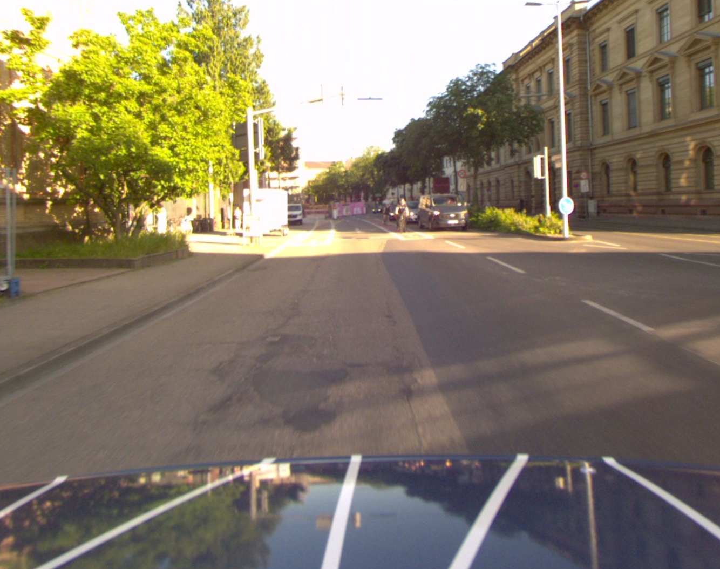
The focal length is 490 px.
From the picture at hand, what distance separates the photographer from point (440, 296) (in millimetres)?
8847

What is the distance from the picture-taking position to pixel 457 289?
934 centimetres

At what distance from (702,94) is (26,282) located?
33.3 m

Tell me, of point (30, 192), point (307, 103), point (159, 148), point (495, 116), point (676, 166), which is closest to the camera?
point (159, 148)

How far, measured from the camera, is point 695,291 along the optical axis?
8411 mm

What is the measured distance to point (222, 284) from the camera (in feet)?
36.8

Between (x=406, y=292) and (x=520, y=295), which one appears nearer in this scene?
(x=520, y=295)

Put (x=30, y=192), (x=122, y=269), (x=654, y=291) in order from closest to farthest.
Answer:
(x=654, y=291), (x=122, y=269), (x=30, y=192)

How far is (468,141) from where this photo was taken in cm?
3224

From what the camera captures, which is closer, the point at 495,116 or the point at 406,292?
the point at 406,292

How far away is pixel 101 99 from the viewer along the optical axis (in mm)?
11624

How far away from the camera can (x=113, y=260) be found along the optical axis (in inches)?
488

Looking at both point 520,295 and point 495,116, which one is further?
point 495,116

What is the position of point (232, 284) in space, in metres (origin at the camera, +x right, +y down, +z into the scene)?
(-2.99, -0.06, 11.62)

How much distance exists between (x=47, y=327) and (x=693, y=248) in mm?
16558

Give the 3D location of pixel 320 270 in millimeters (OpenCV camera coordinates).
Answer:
(-1065, -440, 13229)

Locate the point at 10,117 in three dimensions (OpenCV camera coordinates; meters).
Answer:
(-8.99, -4.28, 12.04)

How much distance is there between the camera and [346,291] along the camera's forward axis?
10.1m

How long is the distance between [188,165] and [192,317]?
6.86m

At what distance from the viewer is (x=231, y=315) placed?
27.1 feet

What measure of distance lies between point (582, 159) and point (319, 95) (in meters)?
28.3

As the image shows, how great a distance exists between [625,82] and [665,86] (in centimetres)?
365

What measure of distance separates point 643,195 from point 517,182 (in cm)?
2061
